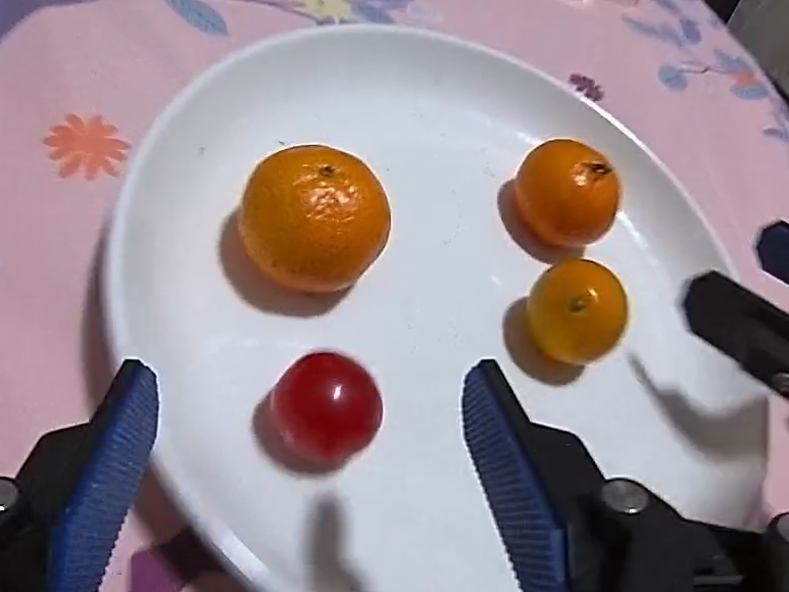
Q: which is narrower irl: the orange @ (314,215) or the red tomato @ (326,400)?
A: red tomato
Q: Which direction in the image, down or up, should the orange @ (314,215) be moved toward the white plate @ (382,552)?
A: down
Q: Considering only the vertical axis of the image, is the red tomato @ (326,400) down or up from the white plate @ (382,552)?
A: up
